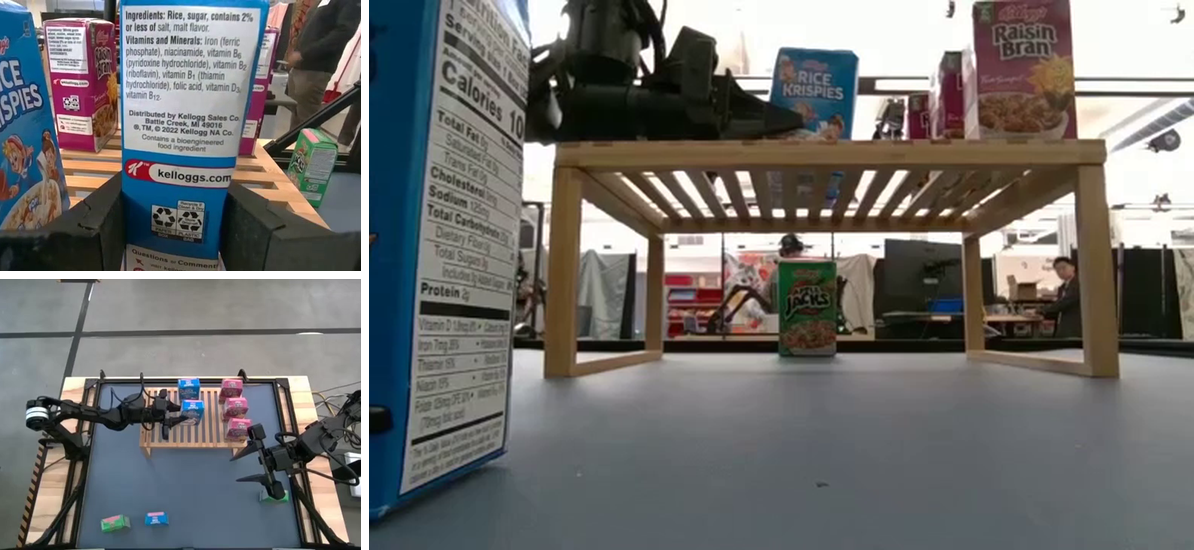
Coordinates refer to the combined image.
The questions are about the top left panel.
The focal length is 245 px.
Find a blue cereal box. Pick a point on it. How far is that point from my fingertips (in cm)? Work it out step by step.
Where the fingertips would meet: at (168, 180), depth ≈ 11.0 cm
Blue cereal box: at (193, 128), depth ≈ 6.7 cm
Ahead = object depth - fingertip depth = 6.7 - 11.0 = -4.3 cm
Right of the fingertips ≈ 0.3 cm
Down from the fingertips ≈ -2.2 cm
Distance = sqrt(ahead^2 + right^2 + down^2) = sqrt((-4.3)^2 + 0.3^2 + (-2.2)^2) = 4.8 cm
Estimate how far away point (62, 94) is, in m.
0.221
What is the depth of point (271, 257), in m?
0.061
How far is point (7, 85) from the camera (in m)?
0.100
